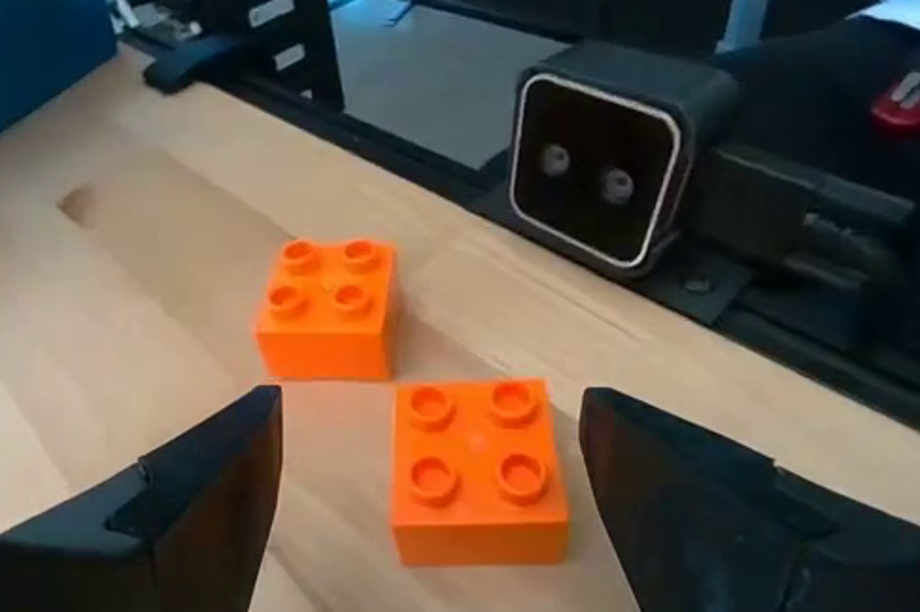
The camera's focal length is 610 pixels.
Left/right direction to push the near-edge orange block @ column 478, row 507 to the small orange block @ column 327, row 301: left.
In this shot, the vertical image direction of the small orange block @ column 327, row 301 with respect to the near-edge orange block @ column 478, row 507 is up.
